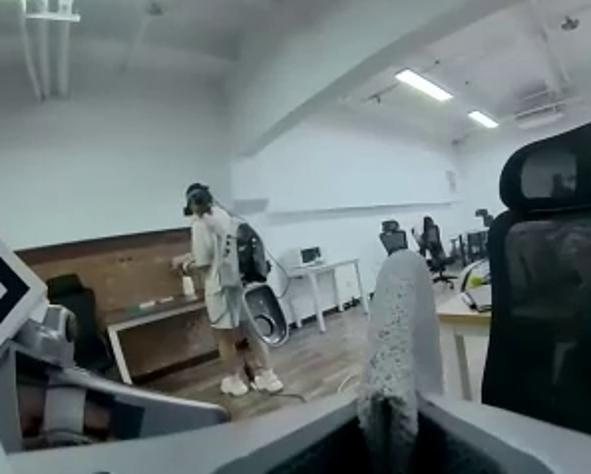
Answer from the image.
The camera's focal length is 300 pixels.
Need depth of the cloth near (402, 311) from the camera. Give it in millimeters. around 102 mm
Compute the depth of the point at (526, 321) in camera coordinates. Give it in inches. around 18.6 in
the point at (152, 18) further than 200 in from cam no
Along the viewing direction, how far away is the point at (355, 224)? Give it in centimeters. around 441.6 cm
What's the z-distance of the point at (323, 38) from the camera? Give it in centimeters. around 202.5 cm
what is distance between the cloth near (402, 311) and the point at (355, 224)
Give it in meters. around 4.399 m
